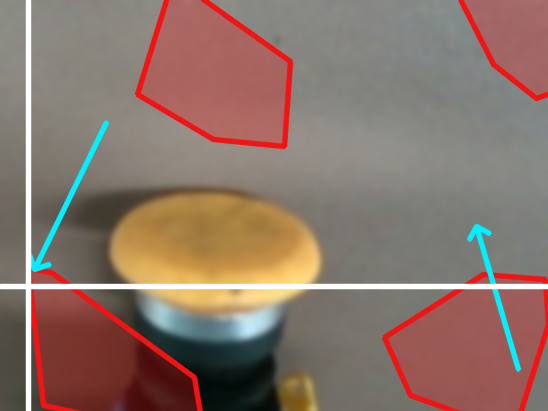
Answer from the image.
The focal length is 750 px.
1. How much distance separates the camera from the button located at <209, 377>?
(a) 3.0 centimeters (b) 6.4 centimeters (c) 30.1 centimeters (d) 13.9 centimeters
d
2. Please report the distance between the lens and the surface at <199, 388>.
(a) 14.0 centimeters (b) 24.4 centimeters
a
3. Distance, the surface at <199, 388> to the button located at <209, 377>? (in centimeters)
0.3 centimeters
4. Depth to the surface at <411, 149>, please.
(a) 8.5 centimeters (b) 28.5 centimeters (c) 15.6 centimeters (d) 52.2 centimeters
c
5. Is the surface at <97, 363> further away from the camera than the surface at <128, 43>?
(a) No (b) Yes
b
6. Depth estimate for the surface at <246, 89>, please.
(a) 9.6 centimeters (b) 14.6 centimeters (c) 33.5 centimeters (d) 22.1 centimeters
b
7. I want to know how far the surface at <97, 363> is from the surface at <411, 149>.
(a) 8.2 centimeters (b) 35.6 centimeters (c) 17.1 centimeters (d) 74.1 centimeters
a
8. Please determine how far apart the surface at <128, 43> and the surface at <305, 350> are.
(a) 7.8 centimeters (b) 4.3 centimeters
a
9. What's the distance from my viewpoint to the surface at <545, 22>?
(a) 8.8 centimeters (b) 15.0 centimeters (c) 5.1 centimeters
b
